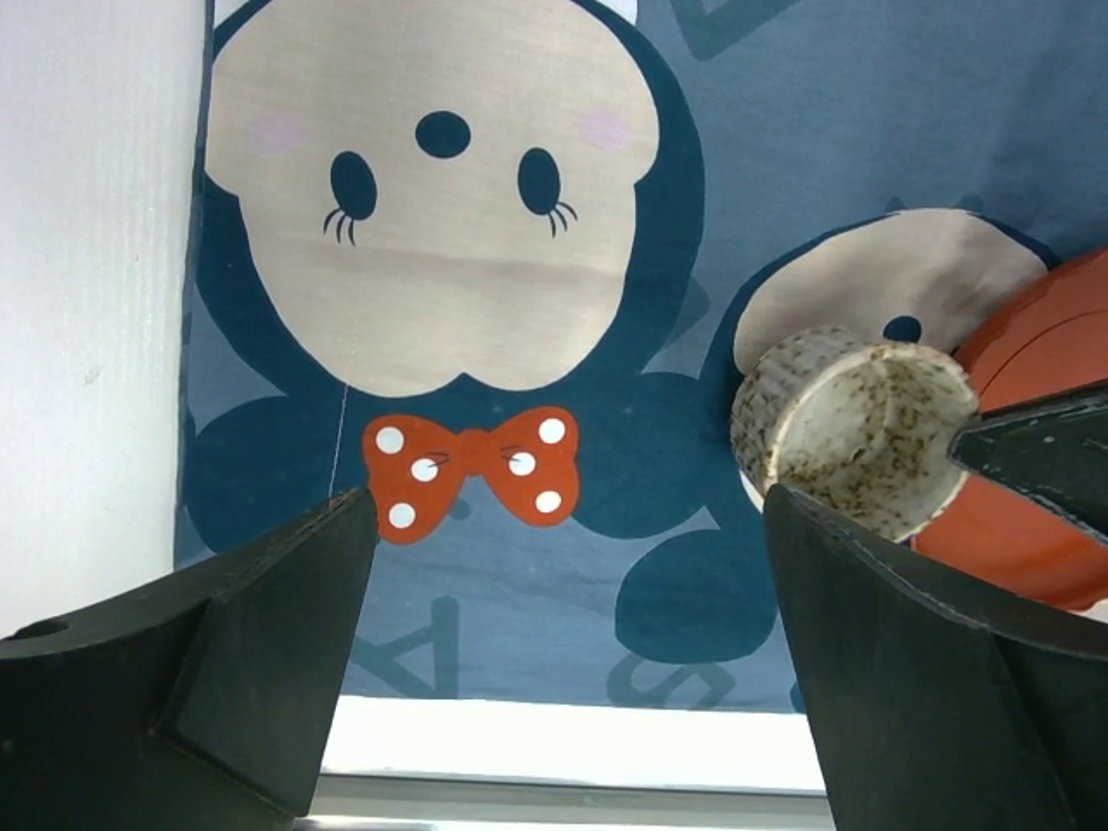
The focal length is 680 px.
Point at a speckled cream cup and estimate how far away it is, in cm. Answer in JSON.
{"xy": [849, 419], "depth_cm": 23.6}
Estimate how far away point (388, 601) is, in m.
0.259
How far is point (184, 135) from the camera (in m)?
0.188
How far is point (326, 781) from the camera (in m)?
0.296
